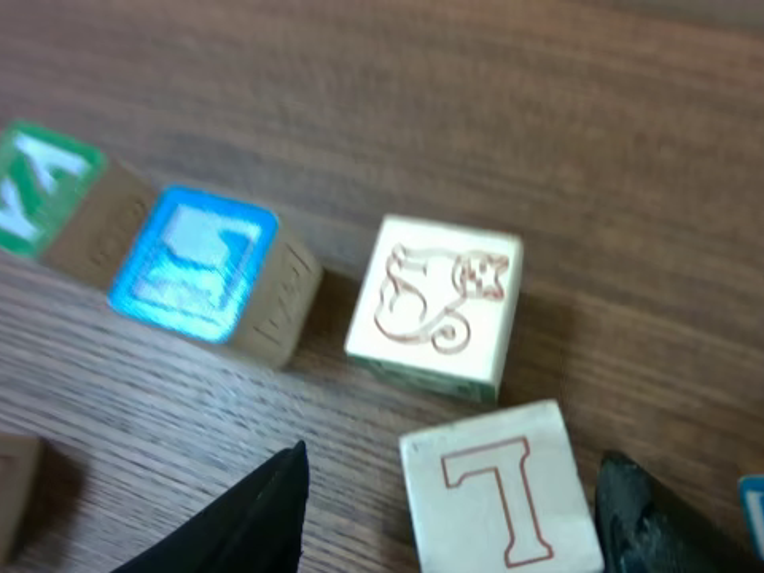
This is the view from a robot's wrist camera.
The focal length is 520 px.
<question>Work out how the tool tip must move in its own frame to touch the letter block at <500, 516>. Report lengths in cm. Reply in plain English.</question>
<answer>The letter block at <500, 516> is 0.9 centimetres right, 0.1 centimetres down and 0.9 centimetres back.</answer>
